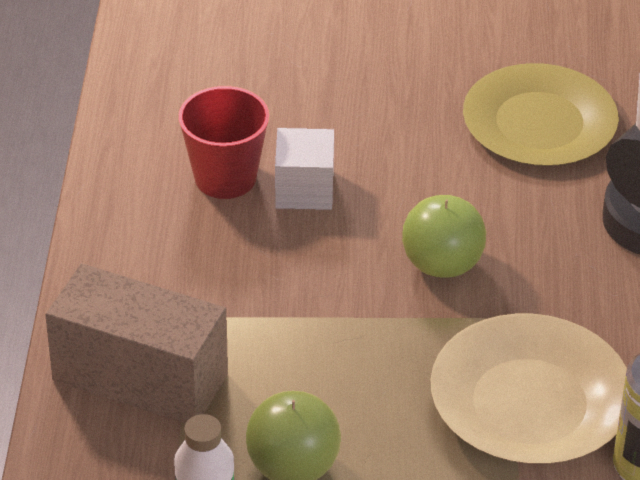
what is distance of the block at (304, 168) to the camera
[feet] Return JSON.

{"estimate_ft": 7.3}

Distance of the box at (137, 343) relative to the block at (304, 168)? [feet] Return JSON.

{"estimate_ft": 1.0}

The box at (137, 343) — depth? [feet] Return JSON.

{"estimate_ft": 6.5}

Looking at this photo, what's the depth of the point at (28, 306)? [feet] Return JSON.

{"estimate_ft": 10.6}

